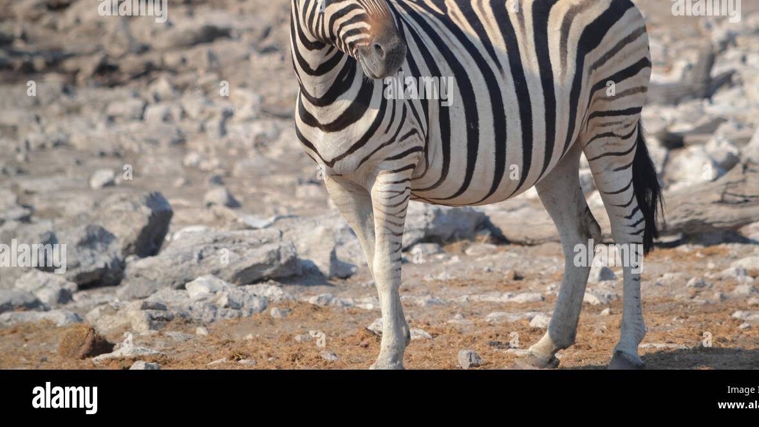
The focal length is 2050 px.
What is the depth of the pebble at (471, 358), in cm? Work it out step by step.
Edge pixels: (457, 359), (481, 359)
Real span ~ 14.1 cm
Span in pixels = 481 - 457 = 24 px
Distance from the camera = focal length * real span / span in pixels = 2050 * 14.1 / 24 = 1204.4 cm
